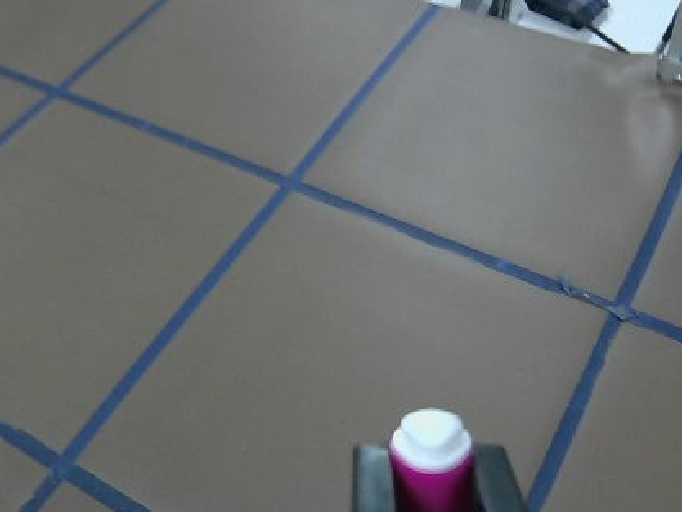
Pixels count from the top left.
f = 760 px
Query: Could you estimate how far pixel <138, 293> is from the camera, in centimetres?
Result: about 51cm
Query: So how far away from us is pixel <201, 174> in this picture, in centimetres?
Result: about 57cm
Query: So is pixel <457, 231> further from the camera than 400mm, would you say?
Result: yes
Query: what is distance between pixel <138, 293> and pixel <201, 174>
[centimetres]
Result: about 11cm
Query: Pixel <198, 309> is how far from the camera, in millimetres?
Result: about 502mm
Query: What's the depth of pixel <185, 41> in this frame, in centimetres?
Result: about 67cm
